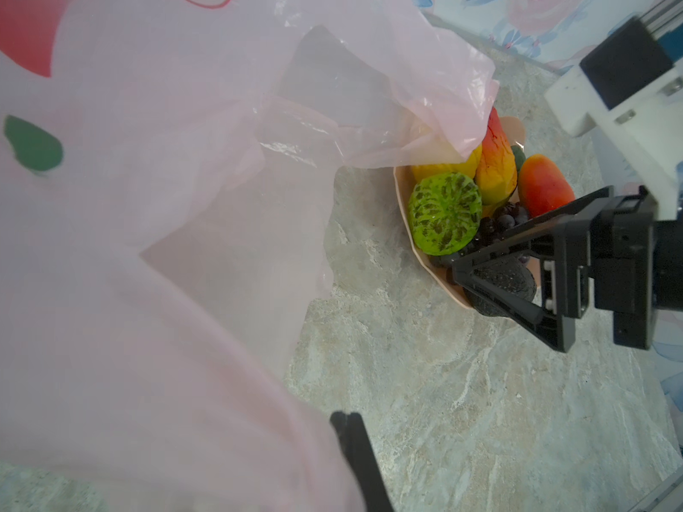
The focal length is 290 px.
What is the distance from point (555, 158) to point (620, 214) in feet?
1.59

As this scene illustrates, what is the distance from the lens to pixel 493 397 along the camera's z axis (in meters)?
0.34

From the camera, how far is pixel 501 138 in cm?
31.3

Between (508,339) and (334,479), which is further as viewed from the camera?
(508,339)

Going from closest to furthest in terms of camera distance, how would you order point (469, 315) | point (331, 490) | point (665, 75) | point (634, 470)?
point (331, 490) < point (665, 75) < point (469, 315) < point (634, 470)

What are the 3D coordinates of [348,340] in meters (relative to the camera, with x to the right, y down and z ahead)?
(0.007, 0.079, 0.284)

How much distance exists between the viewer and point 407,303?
1.055 ft

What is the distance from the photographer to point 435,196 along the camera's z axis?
0.25m

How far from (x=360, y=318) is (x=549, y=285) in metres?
0.17

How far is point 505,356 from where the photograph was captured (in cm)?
36.3

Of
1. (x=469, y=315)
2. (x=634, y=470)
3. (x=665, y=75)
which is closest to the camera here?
(x=665, y=75)

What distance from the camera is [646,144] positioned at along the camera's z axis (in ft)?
0.47

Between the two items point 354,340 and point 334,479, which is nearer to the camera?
point 334,479

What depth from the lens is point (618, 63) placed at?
0.14m

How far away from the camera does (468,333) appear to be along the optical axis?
347mm

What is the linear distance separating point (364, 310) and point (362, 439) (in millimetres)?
222

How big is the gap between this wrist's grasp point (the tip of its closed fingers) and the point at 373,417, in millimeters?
209

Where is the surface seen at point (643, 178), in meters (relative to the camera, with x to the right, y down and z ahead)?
(0.160, -0.038, 0.147)

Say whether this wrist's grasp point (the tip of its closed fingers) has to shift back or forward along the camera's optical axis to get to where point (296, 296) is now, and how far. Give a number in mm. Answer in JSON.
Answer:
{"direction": "forward", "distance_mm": 181}

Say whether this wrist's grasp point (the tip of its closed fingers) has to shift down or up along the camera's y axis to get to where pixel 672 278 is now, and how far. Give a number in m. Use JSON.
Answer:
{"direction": "up", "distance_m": 0.041}

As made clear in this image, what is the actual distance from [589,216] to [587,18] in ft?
2.10

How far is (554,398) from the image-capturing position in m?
0.38

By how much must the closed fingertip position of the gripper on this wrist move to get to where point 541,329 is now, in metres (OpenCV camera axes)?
(0.120, -0.010, 0.077)

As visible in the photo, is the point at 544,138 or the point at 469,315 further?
the point at 544,138

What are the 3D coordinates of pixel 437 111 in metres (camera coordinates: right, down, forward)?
(0.070, -0.098, 0.206)

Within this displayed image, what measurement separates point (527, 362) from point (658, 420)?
341mm

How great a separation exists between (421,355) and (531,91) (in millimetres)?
545
